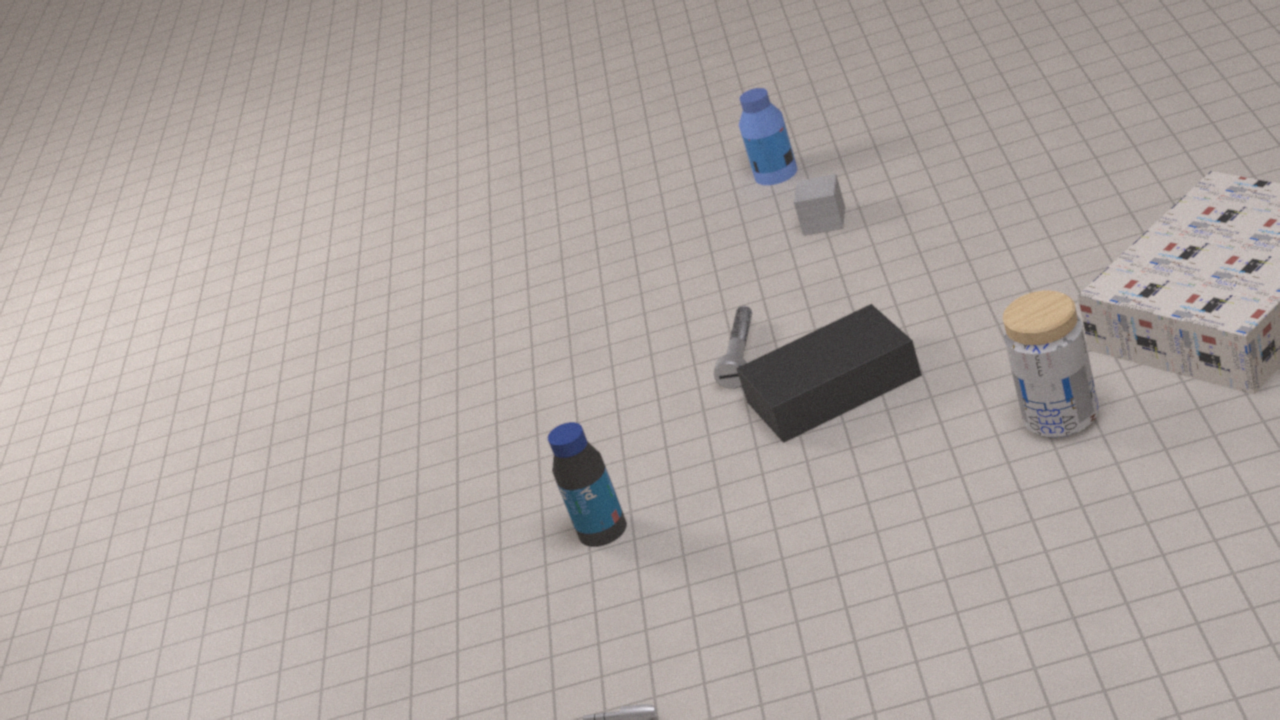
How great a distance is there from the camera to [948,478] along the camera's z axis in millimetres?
1546

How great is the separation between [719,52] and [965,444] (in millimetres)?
894

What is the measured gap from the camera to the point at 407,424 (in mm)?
1849

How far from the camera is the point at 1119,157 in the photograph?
73.63 inches

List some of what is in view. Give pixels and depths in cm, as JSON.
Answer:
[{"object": "jar", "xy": [1050, 364], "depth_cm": 150.1}, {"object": "box", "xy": [829, 372], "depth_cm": 164.5}]

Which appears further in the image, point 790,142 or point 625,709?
point 790,142

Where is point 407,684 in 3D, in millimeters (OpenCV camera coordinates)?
(-184, 257, 1532)

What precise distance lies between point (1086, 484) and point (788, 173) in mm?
635

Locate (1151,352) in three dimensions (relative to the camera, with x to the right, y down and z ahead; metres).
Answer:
(0.417, -0.006, 1.576)

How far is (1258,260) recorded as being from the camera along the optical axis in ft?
5.135

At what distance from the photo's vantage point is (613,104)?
230.2cm

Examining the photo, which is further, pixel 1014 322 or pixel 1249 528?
pixel 1014 322

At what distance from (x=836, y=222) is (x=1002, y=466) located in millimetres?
440

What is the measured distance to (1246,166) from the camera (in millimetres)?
1792

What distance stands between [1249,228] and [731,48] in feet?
2.858

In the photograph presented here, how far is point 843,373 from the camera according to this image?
64.52 inches

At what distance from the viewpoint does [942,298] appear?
69.27 inches

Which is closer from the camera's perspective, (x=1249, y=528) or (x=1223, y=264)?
(x=1249, y=528)
